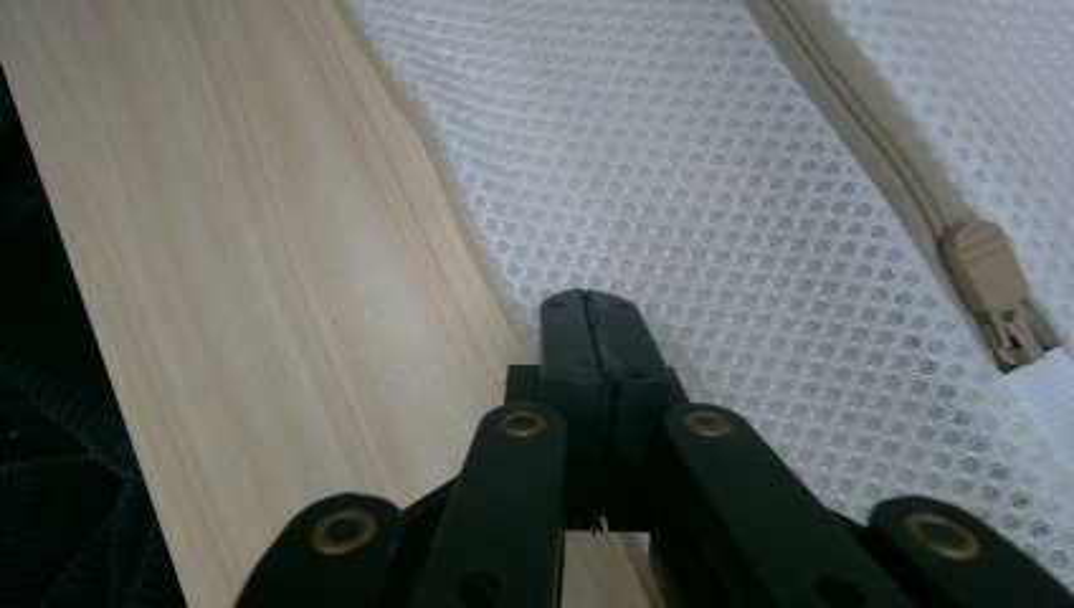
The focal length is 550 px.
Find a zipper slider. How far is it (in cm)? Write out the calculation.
Pixel: (979, 254)
Edge pixels: (965, 227), (1028, 359)
Size in the image = sqrt((1028 - 965)^2 + (359 - 227)^2) = 146 px
Real size: about 2.7 cm
Depth = focal length * real size / size in the image = 550 * 2.7 / 146 = 10.2 cm
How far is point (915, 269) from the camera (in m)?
0.104
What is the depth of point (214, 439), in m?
0.120
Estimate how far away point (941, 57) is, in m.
0.112
